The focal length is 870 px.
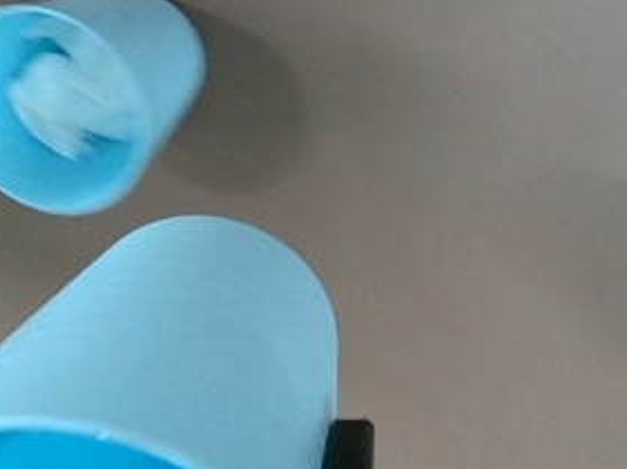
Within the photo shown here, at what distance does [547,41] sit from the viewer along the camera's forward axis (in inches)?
12.90

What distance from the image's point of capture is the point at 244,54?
362mm

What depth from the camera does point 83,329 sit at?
0.140 meters

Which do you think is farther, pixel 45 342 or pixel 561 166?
pixel 561 166

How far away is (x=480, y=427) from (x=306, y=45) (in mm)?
199

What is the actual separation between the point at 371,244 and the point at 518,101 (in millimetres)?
93

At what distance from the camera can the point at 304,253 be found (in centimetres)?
39.8

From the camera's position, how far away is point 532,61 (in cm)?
33.3

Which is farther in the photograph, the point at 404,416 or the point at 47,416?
the point at 404,416

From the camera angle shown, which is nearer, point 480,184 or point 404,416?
point 480,184

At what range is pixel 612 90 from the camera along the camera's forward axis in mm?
330

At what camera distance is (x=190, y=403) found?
127 millimetres

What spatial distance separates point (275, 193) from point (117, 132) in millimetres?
87

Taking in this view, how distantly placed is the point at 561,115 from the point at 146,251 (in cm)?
22.1

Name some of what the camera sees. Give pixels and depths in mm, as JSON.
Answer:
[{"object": "carried blue cup", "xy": [110, 467], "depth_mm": 193}, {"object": "standing blue cup", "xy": [74, 99], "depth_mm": 322}]

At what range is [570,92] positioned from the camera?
0.334 meters

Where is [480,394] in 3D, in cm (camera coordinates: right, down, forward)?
(7.9, 7.4, 40.8)

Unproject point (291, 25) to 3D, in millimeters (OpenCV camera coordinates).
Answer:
(-9, -86, 352)
